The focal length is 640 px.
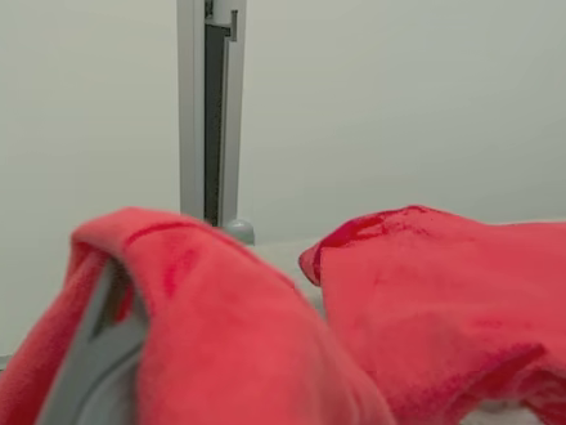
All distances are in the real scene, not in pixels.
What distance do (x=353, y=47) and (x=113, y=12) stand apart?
0.924 ft

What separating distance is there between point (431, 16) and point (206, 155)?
12.17 inches

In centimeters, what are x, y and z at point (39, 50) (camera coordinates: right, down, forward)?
(-26.0, -17.3, 63.8)

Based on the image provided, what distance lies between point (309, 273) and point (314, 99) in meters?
0.42

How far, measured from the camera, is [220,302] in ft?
0.24

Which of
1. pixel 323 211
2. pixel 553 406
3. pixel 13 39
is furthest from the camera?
pixel 323 211

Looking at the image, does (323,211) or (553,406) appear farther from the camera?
(323,211)

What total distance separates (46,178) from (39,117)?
7.4 cm

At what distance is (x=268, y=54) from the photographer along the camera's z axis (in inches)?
28.72

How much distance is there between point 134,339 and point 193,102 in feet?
2.21

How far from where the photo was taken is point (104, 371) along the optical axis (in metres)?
0.07

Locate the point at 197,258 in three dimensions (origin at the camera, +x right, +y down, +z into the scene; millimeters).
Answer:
(-11, 6, 80)

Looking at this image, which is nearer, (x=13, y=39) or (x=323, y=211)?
(x=13, y=39)

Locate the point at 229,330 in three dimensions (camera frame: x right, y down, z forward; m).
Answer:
(-0.006, 0.013, 0.072)

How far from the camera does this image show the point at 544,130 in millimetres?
903

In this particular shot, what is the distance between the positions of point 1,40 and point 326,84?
1.227 feet

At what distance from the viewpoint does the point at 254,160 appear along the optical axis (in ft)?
2.56

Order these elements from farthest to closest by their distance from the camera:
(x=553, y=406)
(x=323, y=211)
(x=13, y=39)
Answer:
(x=323, y=211), (x=13, y=39), (x=553, y=406)

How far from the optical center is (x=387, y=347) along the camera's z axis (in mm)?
288

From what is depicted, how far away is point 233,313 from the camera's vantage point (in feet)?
0.24

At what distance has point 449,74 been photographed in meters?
0.82

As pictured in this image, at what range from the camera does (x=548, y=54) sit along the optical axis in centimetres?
85.3
